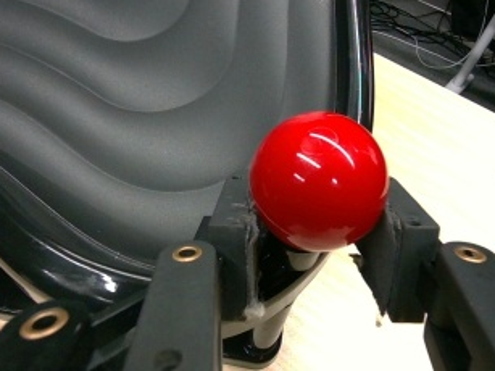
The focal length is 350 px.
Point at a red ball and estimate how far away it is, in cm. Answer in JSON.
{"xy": [318, 165], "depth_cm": 7.7}
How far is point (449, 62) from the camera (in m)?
1.707
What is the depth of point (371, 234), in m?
0.089
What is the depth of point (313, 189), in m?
0.077
